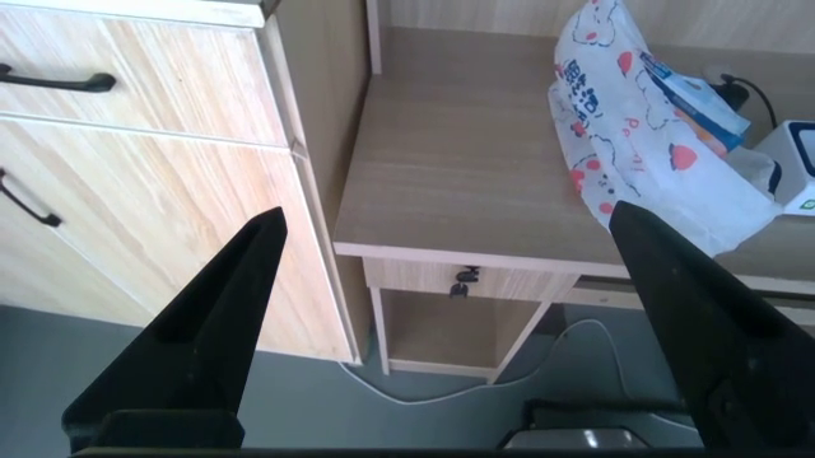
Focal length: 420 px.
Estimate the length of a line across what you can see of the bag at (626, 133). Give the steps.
True size ≈ 34.5 cm
Edge pixels: (557, 43), (718, 253)
Size in the image = √((718 − 557)² + (253 − 43)²) = 265 px
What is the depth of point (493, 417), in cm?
105.6
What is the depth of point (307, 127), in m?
0.448
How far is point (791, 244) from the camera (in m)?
0.521
